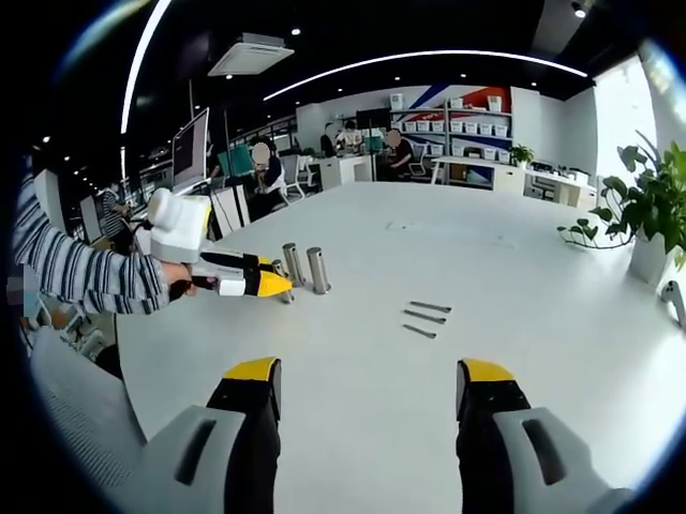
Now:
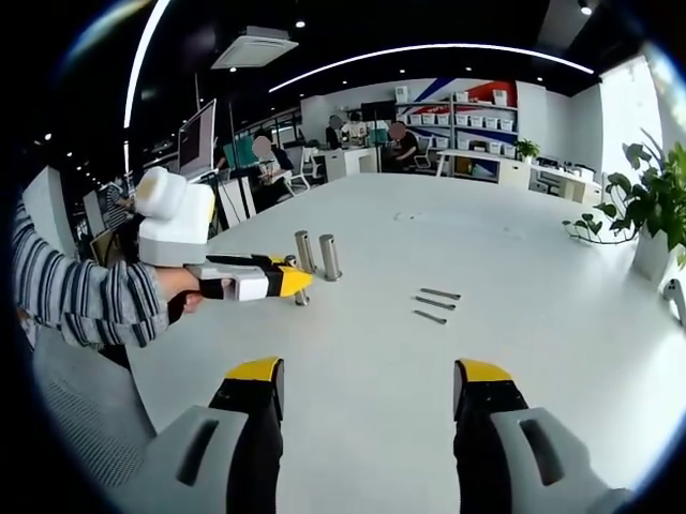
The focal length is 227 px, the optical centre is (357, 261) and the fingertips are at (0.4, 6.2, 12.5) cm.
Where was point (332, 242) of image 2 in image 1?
[320, 255]
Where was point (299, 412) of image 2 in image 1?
[292, 419]
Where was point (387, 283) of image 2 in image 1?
[377, 295]
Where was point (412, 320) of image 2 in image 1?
[401, 334]
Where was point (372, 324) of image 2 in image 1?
[360, 338]
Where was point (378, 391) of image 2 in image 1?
[367, 404]
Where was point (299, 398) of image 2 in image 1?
[293, 405]
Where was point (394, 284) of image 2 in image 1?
[385, 296]
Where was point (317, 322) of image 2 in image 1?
[307, 333]
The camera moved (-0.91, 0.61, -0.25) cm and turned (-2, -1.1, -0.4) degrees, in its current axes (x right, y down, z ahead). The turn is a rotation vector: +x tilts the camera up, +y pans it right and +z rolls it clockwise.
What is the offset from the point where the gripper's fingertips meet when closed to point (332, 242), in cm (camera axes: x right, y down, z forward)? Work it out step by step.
Same point in image 1: (320, 255)
Lens distortion: small
Without the rotation = (320, 255) rotated by (2, 1.1, 0.4) degrees = (324, 247)
Shift in x = 324 - 332 = -8 px, too small to triangulate
Estimated depth ≈ 29.9 cm
Right of the camera = (x - centre x) · depth / focal length = (332 - 357) · 29.9 / 227 = -3.3 cm
Down from the camera = (y - centre y) · depth / focal length = (242 - 261) · 29.9 / 227 = -2.5 cm
From the fingertips = (right, down, depth) - fingertips = (-3.3, -2.5, 29.9) - (0.4, 6.2, 12.5) = (-3.7, -8.7, 17.4) cm
Between the fingers? no
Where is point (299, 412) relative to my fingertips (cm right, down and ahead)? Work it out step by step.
Same point in image 1: (292, 419)
Lens distortion: too large to triangulate
Estimated depth ≈ 15.7 cm
Right of the camera ≈ -4.9 cm
Down from the camera ≈ 12.9 cm
From the fingertips = (right, down, depth) - fingertips = (-4.9, 12.9, 15.7) - (0.4, 6.2, 12.5) = (-5.3, 6.7, 3.2) cm
Between the fingers? no
